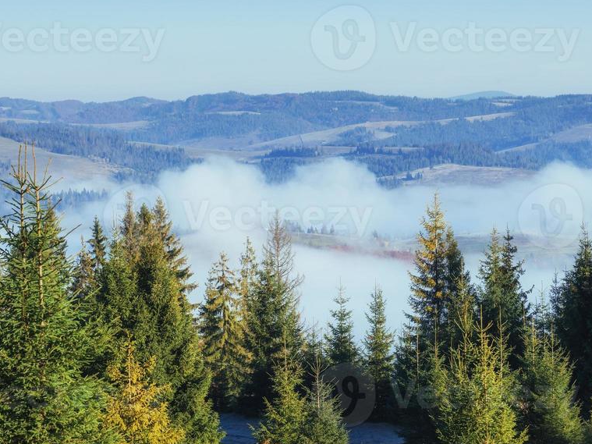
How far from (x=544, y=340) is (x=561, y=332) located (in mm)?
14699

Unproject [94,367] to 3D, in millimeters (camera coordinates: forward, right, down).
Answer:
(26102, -6140, 4515)

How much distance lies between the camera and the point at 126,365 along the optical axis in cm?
2548

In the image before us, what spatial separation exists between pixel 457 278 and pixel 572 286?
889 centimetres

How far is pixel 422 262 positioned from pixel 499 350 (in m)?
34.8

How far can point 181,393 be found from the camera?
36.4 metres

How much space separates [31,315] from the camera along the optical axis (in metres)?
17.4

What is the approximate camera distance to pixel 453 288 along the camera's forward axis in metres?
63.6

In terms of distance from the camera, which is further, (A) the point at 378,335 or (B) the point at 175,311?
(A) the point at 378,335

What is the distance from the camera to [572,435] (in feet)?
130

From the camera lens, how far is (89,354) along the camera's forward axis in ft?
61.5

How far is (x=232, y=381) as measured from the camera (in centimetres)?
6893

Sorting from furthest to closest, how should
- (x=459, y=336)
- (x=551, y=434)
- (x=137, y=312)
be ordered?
(x=459, y=336) → (x=551, y=434) → (x=137, y=312)

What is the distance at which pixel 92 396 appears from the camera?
60.1 ft

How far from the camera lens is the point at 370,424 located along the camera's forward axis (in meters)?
63.3

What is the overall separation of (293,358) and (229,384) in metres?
9.80

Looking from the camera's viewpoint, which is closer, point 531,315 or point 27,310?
point 27,310

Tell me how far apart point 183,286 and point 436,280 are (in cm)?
2114

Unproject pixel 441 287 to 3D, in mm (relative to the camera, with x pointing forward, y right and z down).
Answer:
(63601, 11412, 5179)

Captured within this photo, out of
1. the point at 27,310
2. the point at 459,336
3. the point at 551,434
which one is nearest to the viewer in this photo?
the point at 27,310

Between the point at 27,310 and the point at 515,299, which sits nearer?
the point at 27,310

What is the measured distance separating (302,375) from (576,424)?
24.1m

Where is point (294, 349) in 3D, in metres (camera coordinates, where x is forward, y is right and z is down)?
(63.02, -0.07, 9.76)
